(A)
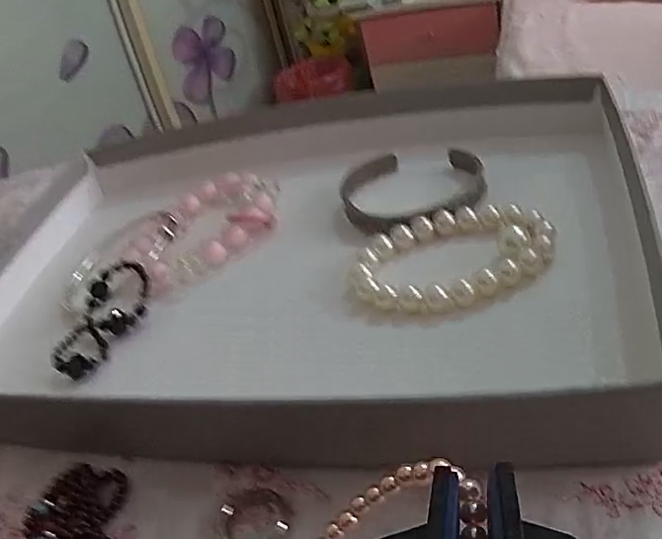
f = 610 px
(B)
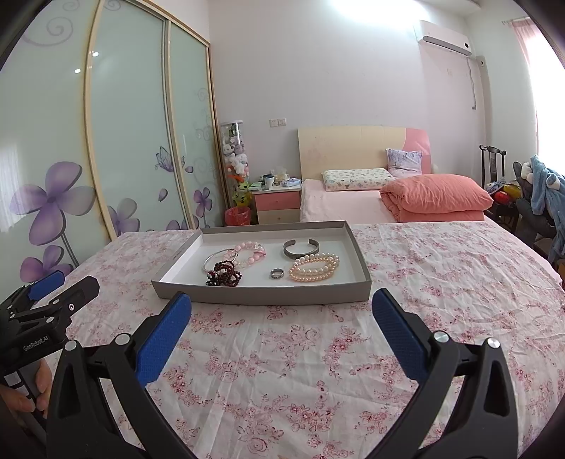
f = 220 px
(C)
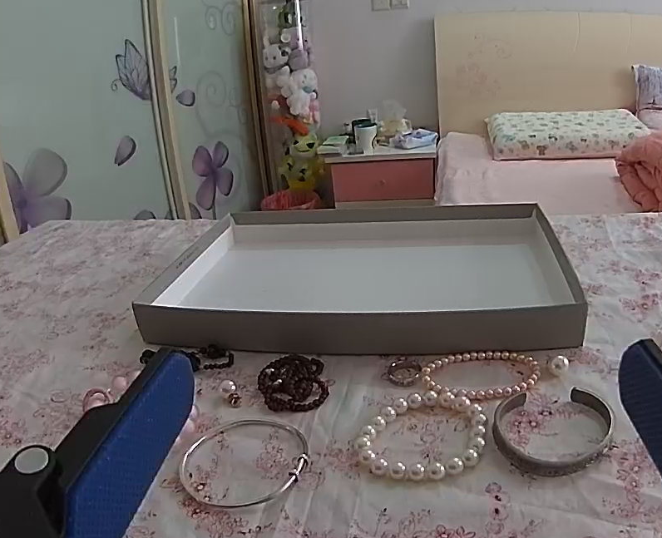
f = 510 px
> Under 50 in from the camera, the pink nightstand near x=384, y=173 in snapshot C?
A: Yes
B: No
B
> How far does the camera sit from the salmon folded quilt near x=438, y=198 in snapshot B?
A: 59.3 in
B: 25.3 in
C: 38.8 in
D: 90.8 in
C
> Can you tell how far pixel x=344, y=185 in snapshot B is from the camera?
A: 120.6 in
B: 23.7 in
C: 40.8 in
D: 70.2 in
D
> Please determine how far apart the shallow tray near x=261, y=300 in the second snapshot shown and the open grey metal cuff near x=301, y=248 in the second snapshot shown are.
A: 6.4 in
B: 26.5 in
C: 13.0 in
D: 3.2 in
A
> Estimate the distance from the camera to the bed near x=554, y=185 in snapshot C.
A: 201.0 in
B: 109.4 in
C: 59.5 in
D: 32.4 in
C
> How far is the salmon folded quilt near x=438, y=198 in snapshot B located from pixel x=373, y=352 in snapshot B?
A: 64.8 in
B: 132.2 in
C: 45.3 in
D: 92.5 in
C
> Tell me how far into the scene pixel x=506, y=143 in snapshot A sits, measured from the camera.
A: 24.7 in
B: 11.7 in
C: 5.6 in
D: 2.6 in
B
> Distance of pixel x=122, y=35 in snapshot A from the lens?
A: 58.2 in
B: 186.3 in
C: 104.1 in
A
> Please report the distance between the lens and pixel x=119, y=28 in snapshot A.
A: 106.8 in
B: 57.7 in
B
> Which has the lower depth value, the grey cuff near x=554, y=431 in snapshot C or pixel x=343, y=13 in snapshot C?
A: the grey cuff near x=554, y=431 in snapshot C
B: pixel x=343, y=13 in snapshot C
A
